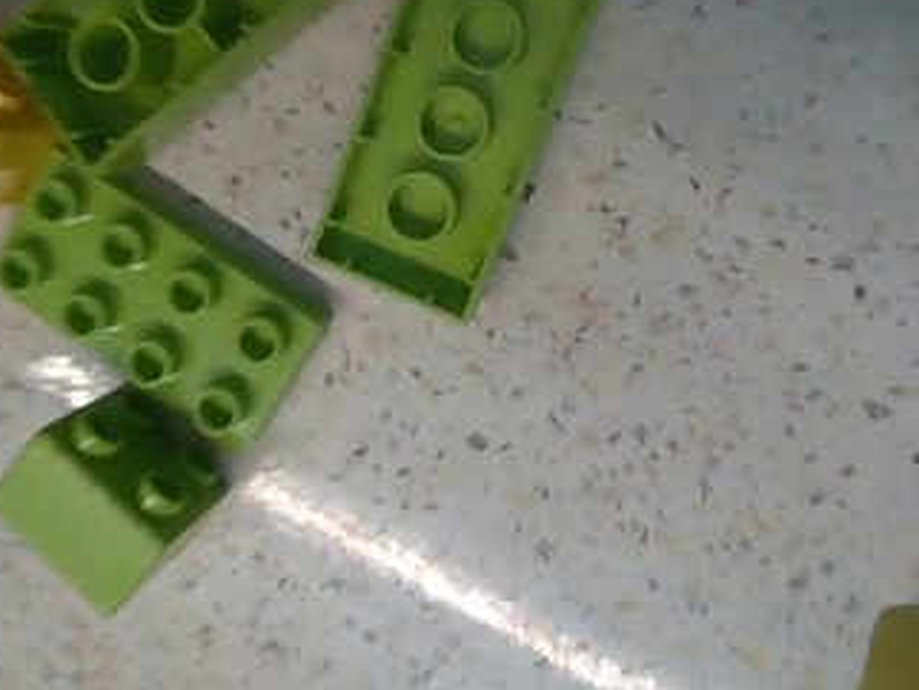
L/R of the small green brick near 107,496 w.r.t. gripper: Left
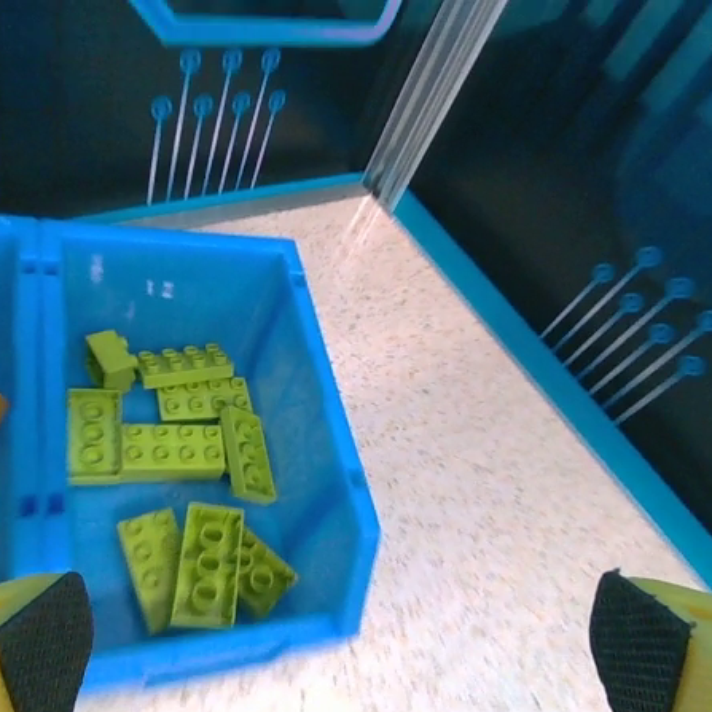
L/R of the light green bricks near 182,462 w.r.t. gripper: Left
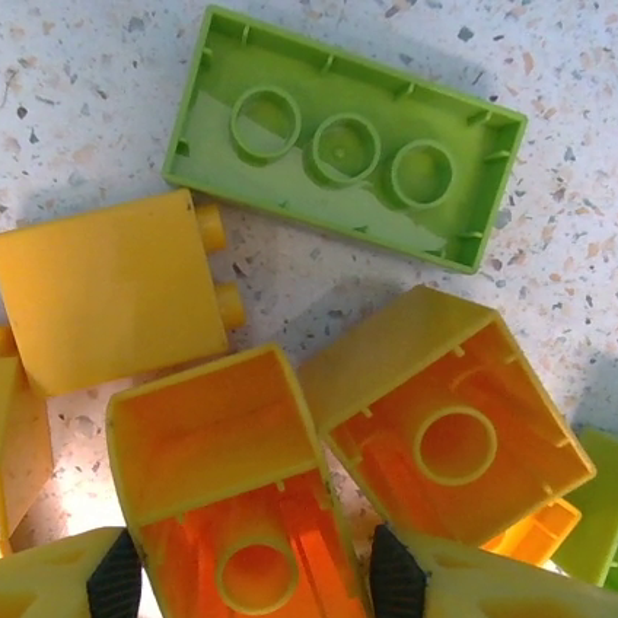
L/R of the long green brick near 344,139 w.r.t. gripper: Right
